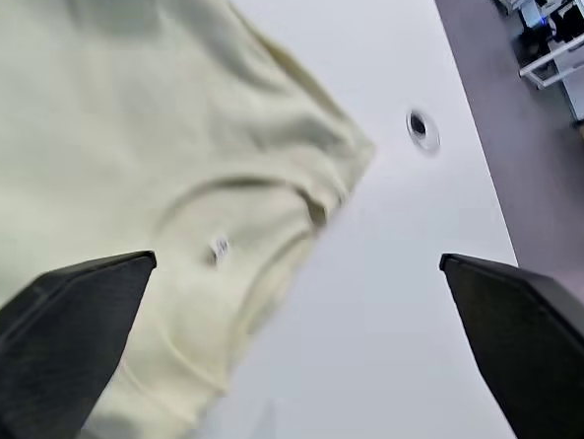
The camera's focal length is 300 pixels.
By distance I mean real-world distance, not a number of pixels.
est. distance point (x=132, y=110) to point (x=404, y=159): 10 inches
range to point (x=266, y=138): 9 inches
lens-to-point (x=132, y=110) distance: 7 inches
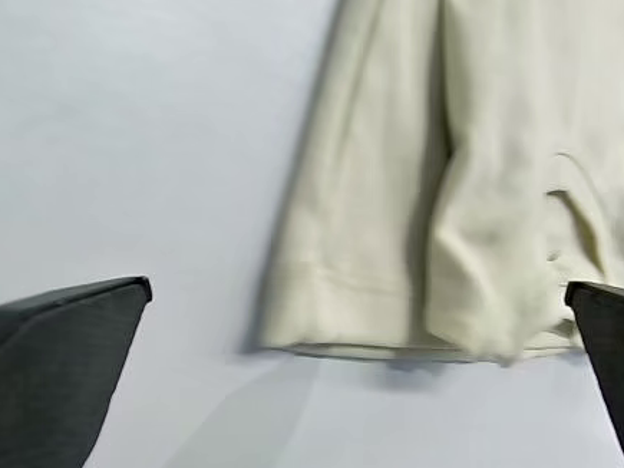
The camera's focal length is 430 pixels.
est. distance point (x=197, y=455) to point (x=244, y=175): 3 inches
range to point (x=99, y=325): 3 inches
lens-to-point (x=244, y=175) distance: 5 inches
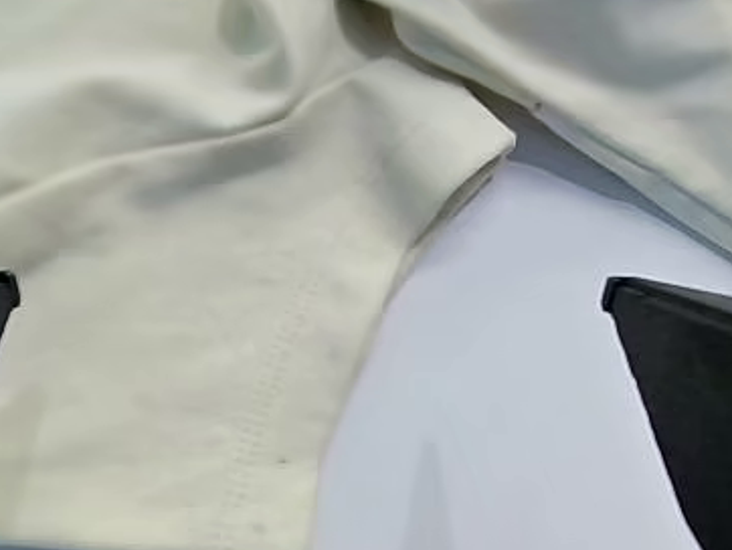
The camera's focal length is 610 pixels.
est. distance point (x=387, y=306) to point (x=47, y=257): 3 inches
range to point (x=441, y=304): 6 inches
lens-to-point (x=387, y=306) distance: 6 inches
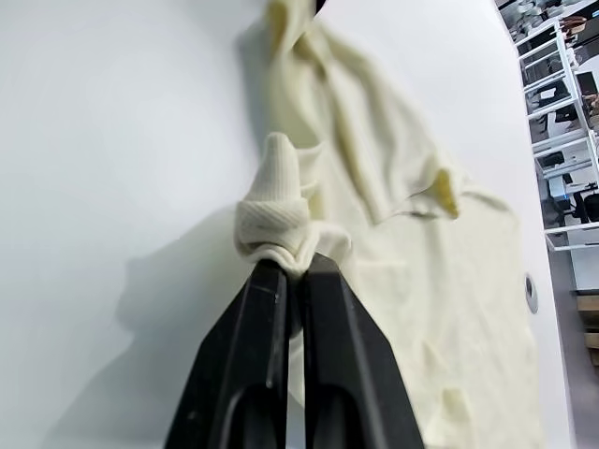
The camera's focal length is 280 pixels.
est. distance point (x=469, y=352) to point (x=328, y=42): 10 inches
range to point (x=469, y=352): 8 inches
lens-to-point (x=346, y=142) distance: 7 inches
